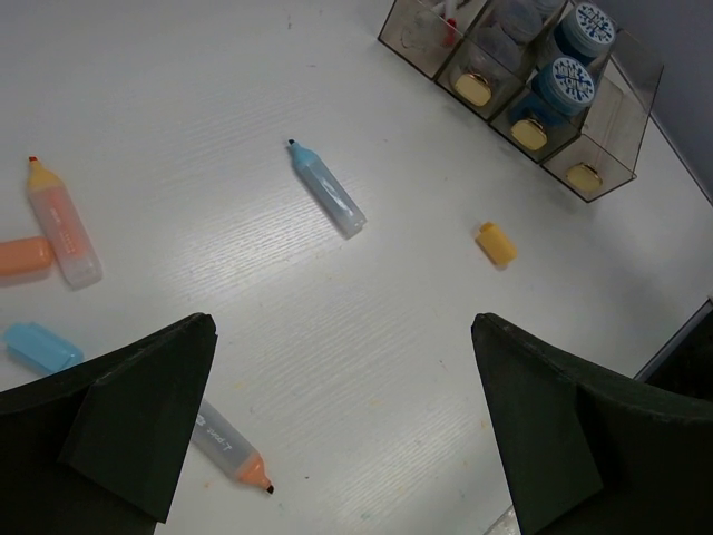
**I need to know which of the spot at pixel x=622, y=21 and the spot at pixel x=255, y=151 is farther from the camera.
(A) the spot at pixel x=255, y=151
(B) the spot at pixel x=622, y=21**
B

**Depth reading at the spot at pixel x=474, y=467?
(A) 18.4 cm
(B) 37.4 cm**
B

**In this picture, how far from the camera is the spot at pixel x=407, y=493?
(A) 121.1 cm
(B) 34.7 cm
(C) 226.1 cm
(D) 64.8 cm**
B

**Not the pixel distance, the real one: how far is the spot at pixel x=474, y=467 from the spot at pixel x=255, y=151?
(A) 136.9 cm
(B) 68.0 cm
(C) 16.7 cm
(D) 33.7 cm**
D

**Work out which of the spot at pixel x=261, y=329 and the spot at pixel x=562, y=47 is closer to the camera.
(A) the spot at pixel x=261, y=329
(B) the spot at pixel x=562, y=47**
A

**Estimate the camera's range to the spot at pixel x=380, y=211.
(A) 41.8 cm
(B) 182.0 cm
(C) 87.2 cm
(D) 379.8 cm**
A

**how far away is the spot at pixel x=261, y=329 from the spot at pixel x=562, y=47
(A) 81.7 cm
(B) 49.2 cm
(C) 29.6 cm
(D) 135.6 cm**
B

